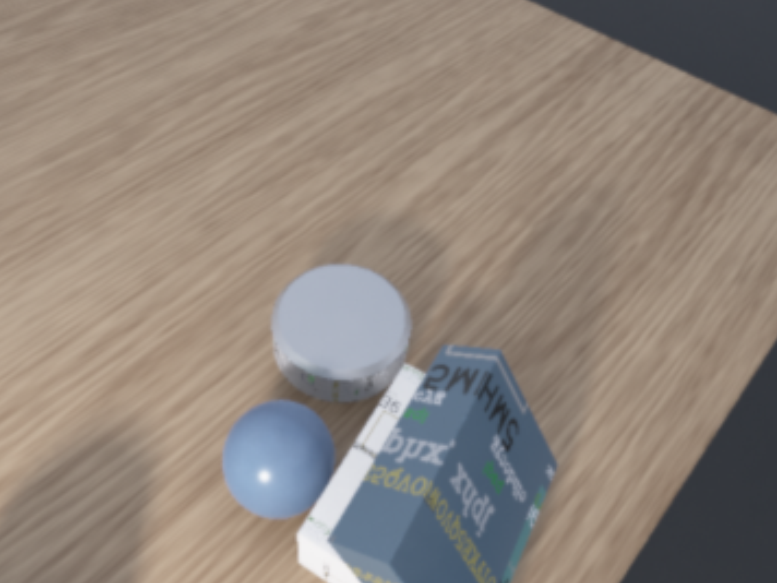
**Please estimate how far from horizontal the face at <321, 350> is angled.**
0°

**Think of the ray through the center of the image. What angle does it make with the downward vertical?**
37°

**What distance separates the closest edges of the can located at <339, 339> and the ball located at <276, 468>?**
1 inch

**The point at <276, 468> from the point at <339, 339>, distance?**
4 inches

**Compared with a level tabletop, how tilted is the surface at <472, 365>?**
34°

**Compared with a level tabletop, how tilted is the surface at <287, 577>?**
0°

